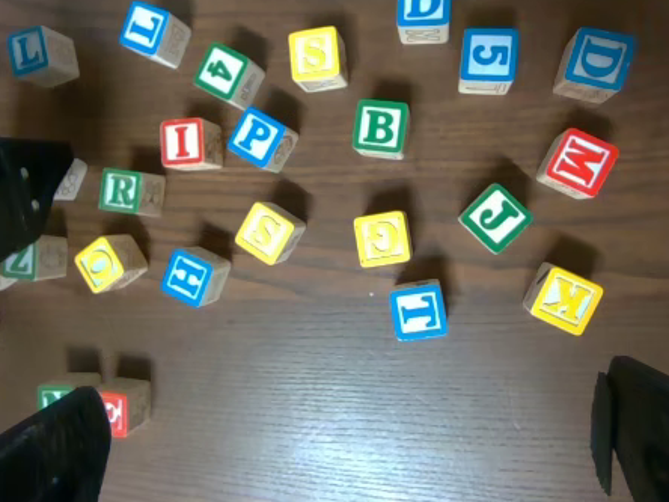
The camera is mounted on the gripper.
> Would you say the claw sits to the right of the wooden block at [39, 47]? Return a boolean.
true
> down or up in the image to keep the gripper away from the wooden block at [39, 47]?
down
